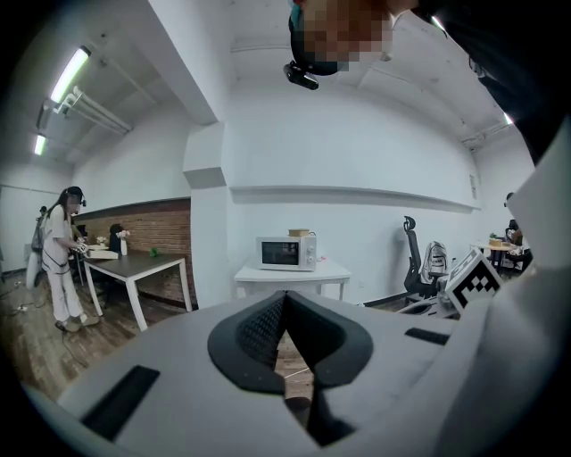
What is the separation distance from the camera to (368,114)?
1.287m

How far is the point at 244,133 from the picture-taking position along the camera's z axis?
124.2 centimetres

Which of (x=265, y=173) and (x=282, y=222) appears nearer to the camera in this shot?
(x=265, y=173)

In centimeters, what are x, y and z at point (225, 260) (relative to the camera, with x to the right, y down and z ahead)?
(-57.0, 32.5, 122.1)

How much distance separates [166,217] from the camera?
1400 millimetres

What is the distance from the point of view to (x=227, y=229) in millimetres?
1250

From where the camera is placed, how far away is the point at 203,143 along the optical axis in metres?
1.064

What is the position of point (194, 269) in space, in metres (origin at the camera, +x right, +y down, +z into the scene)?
(-0.939, 0.443, 1.216)

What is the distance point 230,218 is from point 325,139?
1301 mm

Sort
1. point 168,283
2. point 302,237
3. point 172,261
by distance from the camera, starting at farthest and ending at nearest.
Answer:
point 168,283
point 172,261
point 302,237

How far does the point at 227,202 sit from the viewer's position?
125.1 cm

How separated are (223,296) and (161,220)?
1282mm

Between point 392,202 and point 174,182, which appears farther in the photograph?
point 392,202

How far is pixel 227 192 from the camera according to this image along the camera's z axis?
1.225 meters

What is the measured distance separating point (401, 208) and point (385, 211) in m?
0.302

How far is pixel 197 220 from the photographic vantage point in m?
1.215

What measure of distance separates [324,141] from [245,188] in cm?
97.4
